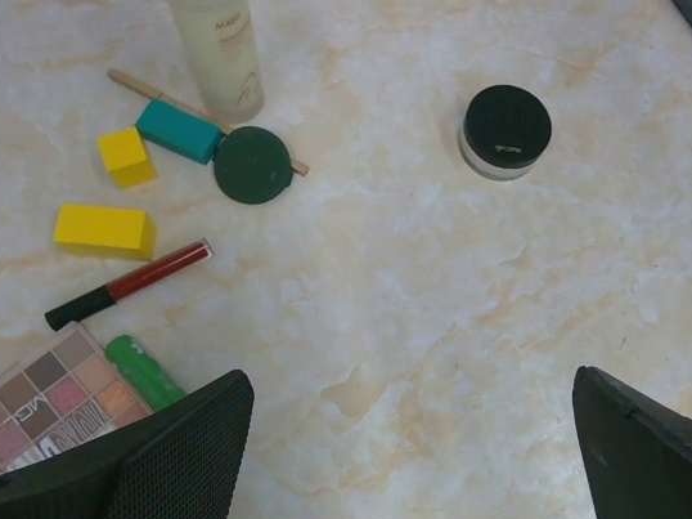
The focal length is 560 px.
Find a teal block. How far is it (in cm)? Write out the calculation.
Position in the image: (169, 128)
Edge pixels: (141, 114), (215, 148)
Span in the image = √((215 - 141)² + (148 - 114)²) = 81 px
Actual span ≈ 5.4 cm
Distance from the camera = focal length · actual span / span in the image = 560 · 5.4 / 81 = 37.3 cm
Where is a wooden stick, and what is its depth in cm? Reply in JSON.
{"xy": [120, 77], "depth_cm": 38.2}
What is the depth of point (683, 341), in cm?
39.6
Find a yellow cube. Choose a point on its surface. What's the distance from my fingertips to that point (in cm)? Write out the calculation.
Where the fingertips would meet: at (411, 381), depth ≈ 14.9 cm
Yellow cube: at (97, 231), depth ≈ 33.2 cm
Ahead = object depth - fingertip depth = 33.2 - 14.9 = 18.3 cm
Right of the fingertips ≈ -18.9 cm
Down from the fingertips ≈ -6.6 cm
Distance = √(ahead² + right² + down²) = √(18.3² + (-18.9)² + (-6.6)²) = 27.1 cm
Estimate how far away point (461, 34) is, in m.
0.435
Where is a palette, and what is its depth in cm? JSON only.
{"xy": [59, 399], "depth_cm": 32.1}
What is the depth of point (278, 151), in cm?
37.5
